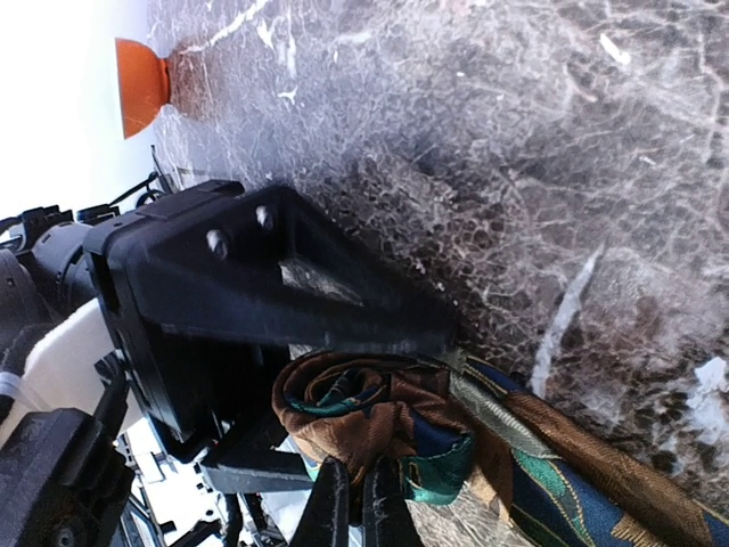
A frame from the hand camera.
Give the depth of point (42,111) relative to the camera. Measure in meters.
It's about 0.446 m away.
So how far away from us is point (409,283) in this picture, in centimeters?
Somewhere near 10.5 cm.
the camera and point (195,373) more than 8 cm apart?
Yes.
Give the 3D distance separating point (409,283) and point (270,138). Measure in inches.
About 4.0 in, straight-line.
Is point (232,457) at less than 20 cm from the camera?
Yes.
